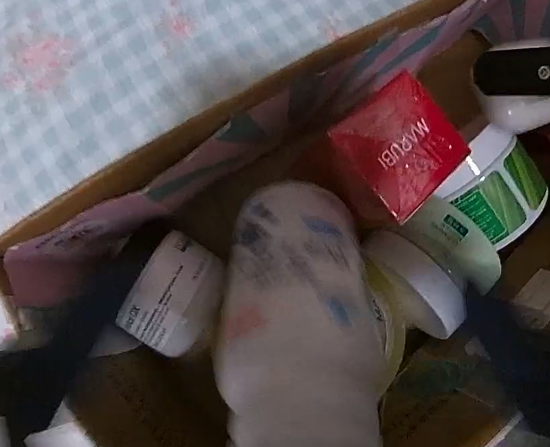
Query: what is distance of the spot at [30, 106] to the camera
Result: 23.7 cm
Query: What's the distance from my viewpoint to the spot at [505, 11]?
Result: 21.8 cm
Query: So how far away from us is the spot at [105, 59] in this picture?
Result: 24.5 cm
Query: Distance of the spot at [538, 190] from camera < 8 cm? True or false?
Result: false
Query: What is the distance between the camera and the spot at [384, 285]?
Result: 19.4 cm
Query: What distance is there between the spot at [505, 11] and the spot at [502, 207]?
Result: 14.1 cm
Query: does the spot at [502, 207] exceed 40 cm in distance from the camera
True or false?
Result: false
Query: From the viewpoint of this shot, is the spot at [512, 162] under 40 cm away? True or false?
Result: true
